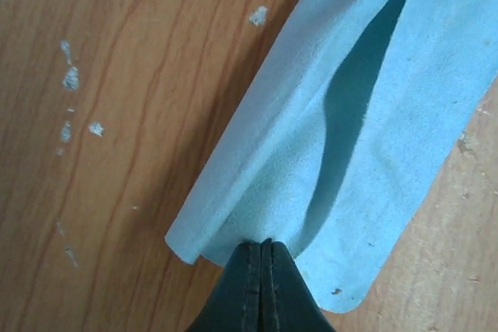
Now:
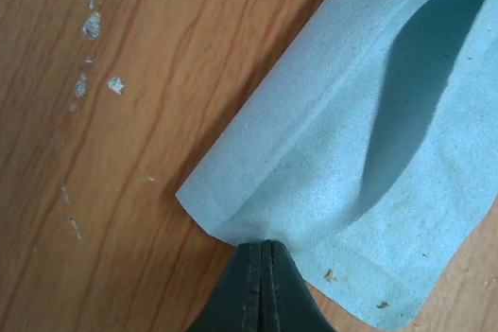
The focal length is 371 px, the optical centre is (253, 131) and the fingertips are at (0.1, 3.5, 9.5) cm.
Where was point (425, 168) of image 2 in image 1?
[365, 168]
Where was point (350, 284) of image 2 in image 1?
[309, 276]
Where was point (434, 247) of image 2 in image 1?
[378, 236]
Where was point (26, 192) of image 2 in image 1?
[26, 230]
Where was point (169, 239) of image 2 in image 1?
[155, 260]
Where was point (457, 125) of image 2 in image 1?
[390, 128]
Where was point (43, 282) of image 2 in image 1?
[47, 307]
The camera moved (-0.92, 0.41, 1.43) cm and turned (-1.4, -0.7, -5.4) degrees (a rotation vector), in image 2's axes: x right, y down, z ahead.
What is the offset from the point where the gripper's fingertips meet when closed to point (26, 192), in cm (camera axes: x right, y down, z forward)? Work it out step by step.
In image 1: (26, 230)
Lens distortion: small
With the camera's turn undone = (26, 230) rotated by (1.4, 0.7, 5.4) degrees = (26, 198)
Shift in y = 198 - 192 = 6 px, too small to triangulate
Depth by eye ~ 9.6 cm
Right of the camera = (x - centre x) * depth / focal length = (26 - 253) * 9.6 / 371 = -5.9 cm
Down from the camera = (y - centre y) * depth / focal length = (192 - 131) * 9.6 / 371 = 1.6 cm
From the fingertips = (right, down, depth) - fingertips = (-5.9, 1.6, 9.6) - (0.1, 3.5, 9.5) = (-6.0, -1.9, 0.1) cm
Would closing now pinch that exact spot? no
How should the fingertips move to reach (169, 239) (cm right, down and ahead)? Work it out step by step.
In image 1: (155, 260)
Lens distortion: small
With the camera's turn undone = (155, 260) rotated by (1.4, 0.7, 5.4) degrees = (149, 240)
Shift in x = 149 - 169 = -20 px
Pixels from centre = 149 - 253 = -104 px
Depth = (focal length * move right - pixels from centre * move ahead) / shift = (371 * (-0.92) - (-104) * 1.43) / (-20) = (-341.32 - (-148.72)) / (-20) = -192.6 / (-20) = 9.6 cm
Right of the camera = (x - centre x) * depth / focal length = (169 - 253) * 9.6 / 371 = -2.2 cm
Down from the camera = (y - centre y) * depth / focal length = (239 - 131) * 9.6 / 371 = 2.8 cm
From the fingertips = (right, down, depth) - fingertips = (-2.2, 2.8, 9.6) - (0.1, 3.5, 9.5) = (-2.3, -0.7, 0.1) cm
Would closing now pinch that exact spot? maybe
